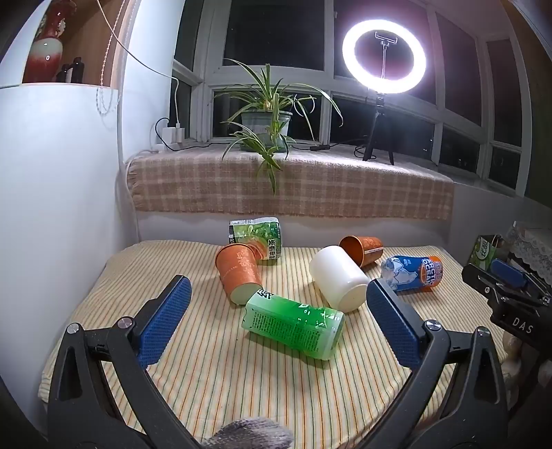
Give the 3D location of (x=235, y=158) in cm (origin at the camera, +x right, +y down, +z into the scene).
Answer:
(-8.9, -13.0, 44.1)

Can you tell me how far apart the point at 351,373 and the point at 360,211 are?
1.246 ft

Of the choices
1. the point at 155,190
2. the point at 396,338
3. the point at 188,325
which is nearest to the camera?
the point at 396,338

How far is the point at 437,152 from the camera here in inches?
45.39

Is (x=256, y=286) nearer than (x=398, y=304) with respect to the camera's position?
No

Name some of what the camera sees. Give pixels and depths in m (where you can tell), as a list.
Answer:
- striped cloth (224, 363): 0.207 m
- windows (276, 35)
- big ring light (384, 56)

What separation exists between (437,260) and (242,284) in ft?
1.18

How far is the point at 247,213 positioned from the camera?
483 millimetres

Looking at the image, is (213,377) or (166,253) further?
(166,253)

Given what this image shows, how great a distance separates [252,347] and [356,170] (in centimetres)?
41.1

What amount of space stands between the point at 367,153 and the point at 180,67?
779 mm

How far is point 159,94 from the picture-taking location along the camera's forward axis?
531 millimetres

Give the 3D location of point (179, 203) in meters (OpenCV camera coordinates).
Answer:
(-0.231, -0.037, 0.466)

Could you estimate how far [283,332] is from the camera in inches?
8.55

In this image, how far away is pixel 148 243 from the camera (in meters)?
0.44

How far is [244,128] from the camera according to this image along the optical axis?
38.1 centimetres

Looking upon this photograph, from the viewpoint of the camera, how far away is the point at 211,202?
0.47 meters

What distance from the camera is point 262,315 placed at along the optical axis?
0.754ft
